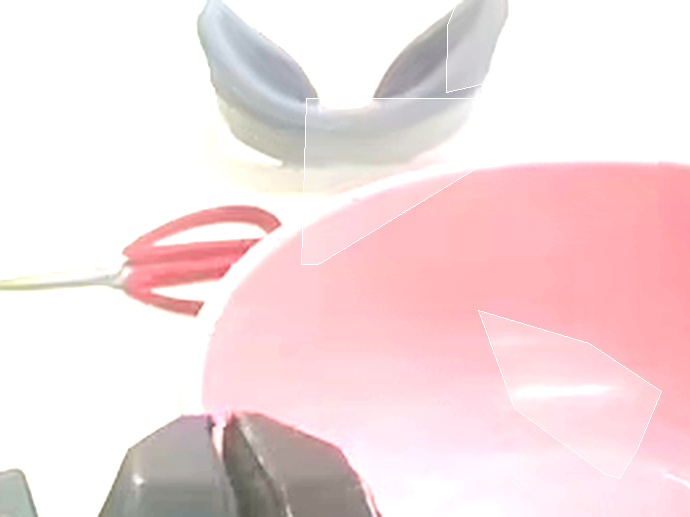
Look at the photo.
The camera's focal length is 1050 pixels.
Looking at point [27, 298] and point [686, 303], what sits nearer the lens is point [686, 303].
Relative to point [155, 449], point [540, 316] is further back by 150 mm.
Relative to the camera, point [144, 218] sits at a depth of 512 mm.
